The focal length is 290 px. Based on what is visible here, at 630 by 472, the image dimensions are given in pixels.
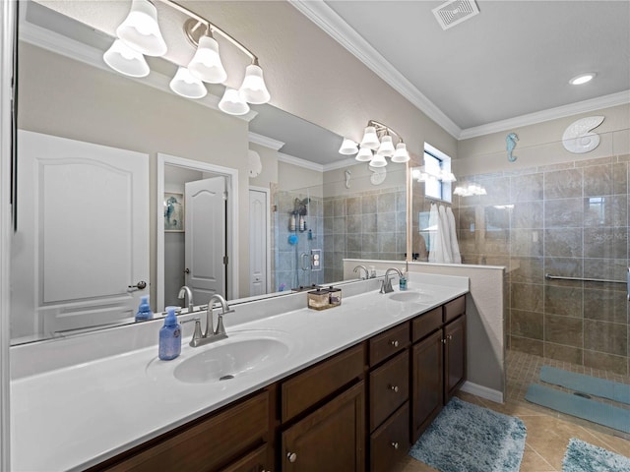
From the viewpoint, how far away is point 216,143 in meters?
1.31

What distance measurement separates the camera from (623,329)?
2.32 meters

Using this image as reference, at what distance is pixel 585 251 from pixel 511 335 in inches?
41.2

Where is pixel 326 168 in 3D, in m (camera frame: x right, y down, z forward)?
(0.08, -0.46, 1.99)

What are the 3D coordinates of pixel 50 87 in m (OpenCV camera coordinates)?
(-0.81, -0.46, 0.90)

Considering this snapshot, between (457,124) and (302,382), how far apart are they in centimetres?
344

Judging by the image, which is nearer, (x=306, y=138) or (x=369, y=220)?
(x=306, y=138)

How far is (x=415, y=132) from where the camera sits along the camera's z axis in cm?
279

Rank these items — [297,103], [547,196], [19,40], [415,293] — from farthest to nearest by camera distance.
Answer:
[547,196]
[415,293]
[297,103]
[19,40]

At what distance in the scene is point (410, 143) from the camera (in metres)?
2.73

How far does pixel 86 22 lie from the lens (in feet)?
3.22

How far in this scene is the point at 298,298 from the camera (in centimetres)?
167

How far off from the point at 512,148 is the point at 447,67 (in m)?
1.45

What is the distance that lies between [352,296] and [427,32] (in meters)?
1.87

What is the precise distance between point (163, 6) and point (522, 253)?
3.21m

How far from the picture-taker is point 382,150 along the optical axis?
235 centimetres

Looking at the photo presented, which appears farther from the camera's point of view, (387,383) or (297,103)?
(297,103)

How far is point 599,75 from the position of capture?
238 centimetres

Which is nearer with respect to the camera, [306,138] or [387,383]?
[387,383]

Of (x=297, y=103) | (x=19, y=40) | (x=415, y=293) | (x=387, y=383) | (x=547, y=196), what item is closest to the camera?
(x=19, y=40)

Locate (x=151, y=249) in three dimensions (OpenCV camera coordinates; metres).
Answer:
(-0.63, 0.05, 1.11)

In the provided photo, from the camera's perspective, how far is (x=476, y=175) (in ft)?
9.97

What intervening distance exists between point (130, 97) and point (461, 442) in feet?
7.82
